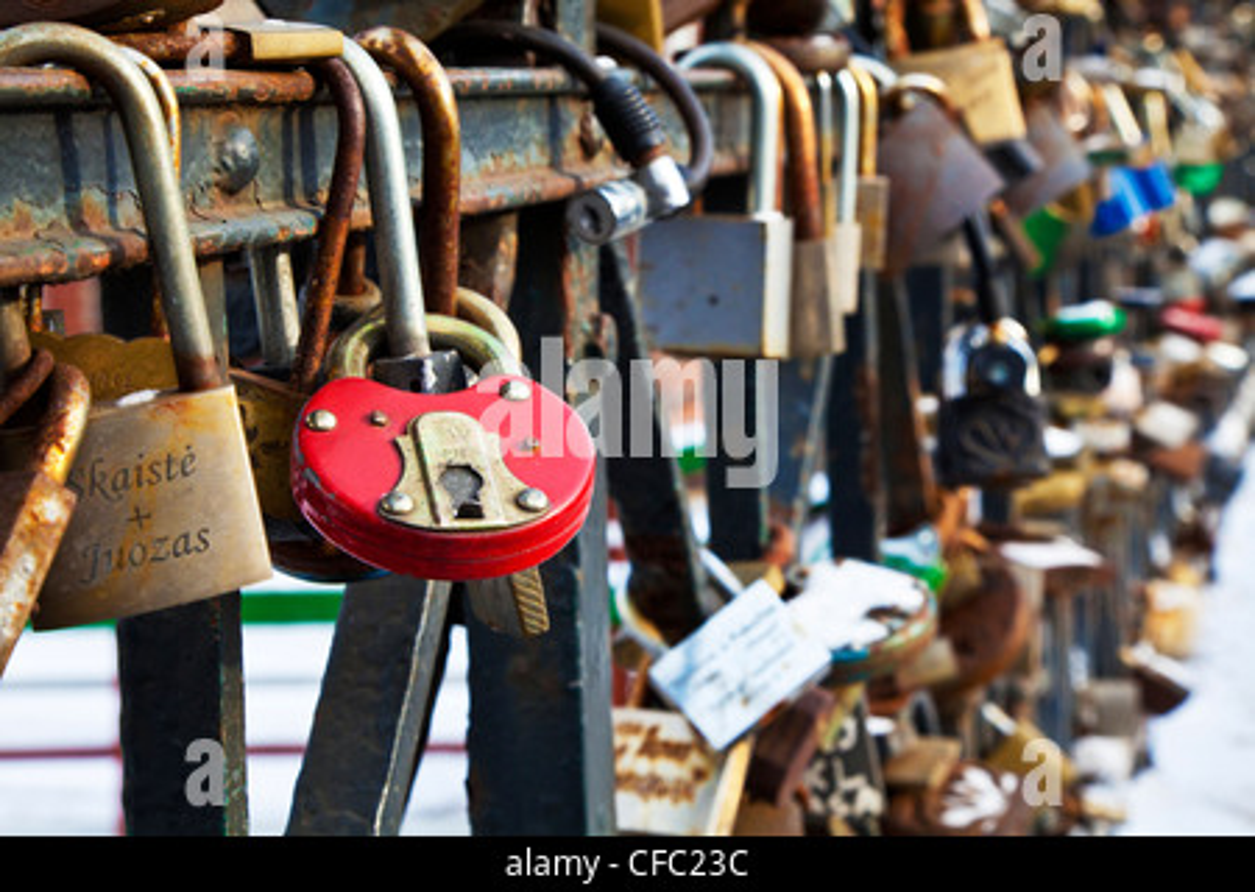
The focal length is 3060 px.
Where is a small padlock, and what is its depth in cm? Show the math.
Location: (726, 246)
Edge pixels: (709, 355), (757, 54)
Size in pixels = √((757 − 709)² + (355 − 54)²) = 305 px
Physical size ≈ 9.5 cm
Distance = focal length × physical size / size in pixels = 3060 × 9.5 / 305 = 95.3 cm
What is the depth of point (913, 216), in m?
1.177
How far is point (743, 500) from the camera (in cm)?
108.9
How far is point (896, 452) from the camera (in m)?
1.353
